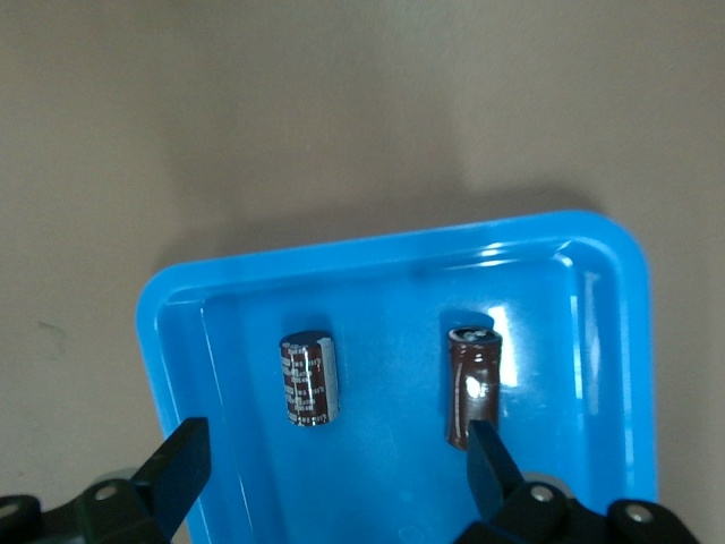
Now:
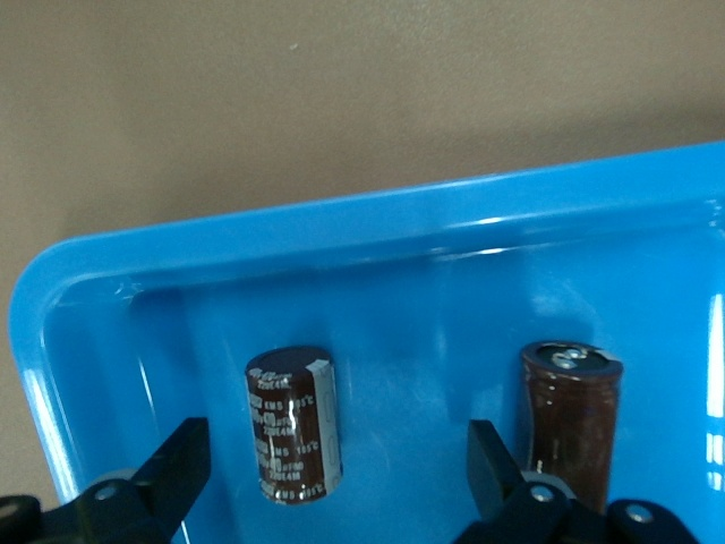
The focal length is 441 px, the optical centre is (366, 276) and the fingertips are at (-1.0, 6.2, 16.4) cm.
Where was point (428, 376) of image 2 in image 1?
[392, 347]
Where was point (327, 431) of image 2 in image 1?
[329, 381]
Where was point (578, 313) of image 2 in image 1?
[483, 309]
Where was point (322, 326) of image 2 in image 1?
[327, 317]
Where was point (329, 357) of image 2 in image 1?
[331, 336]
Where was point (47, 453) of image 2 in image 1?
[154, 400]
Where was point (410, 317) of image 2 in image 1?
[381, 311]
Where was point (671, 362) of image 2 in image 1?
[540, 339]
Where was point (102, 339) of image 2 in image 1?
[187, 325]
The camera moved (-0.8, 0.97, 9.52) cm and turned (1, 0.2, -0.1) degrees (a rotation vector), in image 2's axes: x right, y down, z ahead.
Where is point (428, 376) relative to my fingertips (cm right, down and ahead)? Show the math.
In image 1: (392, 347)
Lens distortion: small
Corrected for the turn = (392, 347) rotated by (-1, -0.2, 0.1) degrees = (390, 355)
Parallax in x = 390 - 428 = -38 px
Pixels from centre = 390 - 366 = 24 px
Depth = (focal length * move right - pixels from centre * move ahead) / parallax = (441 * (-0.8) - 24 * 9.52) / (-38) = (-352.8 - 228.48) / (-38) = -581.28 / (-38) = 15.3 cm
Right of the camera = (x - centre x) * depth / focal length = (428 - 366) * 15.3 / 441 = 2.2 cm
Down from the camera = (y - centre y) * depth / focal length = (376 - 276) * 15.3 / 441 = 3.5 cm
From the fingertips = (right, down, depth) - fingertips = (2.2, 3.5, 15.3) - (-1.0, 6.2, 16.4) = (3.2, -2.7, -1.1) cm
Would closing now pinch that exact spot? no
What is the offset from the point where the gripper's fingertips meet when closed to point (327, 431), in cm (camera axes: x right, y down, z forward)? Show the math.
In image 1: (329, 381)
Lens distortion: small
Corrected for the turn = (329, 381) rotated by (-1, -0.2, 0.1) degrees = (327, 389)
Parallax in y = 389 - 431 = -42 px
Pixels from centre = 389 - 276 = 113 px
Depth = (focal length * move down - pixels from centre * move ahead) / parallax = (441 * 0.97 - 113 * 9.52) / (-42) = (427.77 - 1075.76) / (-42) = -647.99 / (-42) = 15.4 cm
Right of the camera = (x - centre x) * depth / focal length = (327 - 366) * 15.4 / 441 = -1.4 cm
Down from the camera = (y - centre y) * depth / focal length = (431 - 276) * 15.4 / 441 = 5.4 cm
From the fingertips = (right, down, depth) - fingertips = (-1.4, 5.4, 15.4) - (-1.0, 6.2, 16.4) = (-0.4, -0.8, -1.0) cm
Would closing now pinch that exact spot? yes
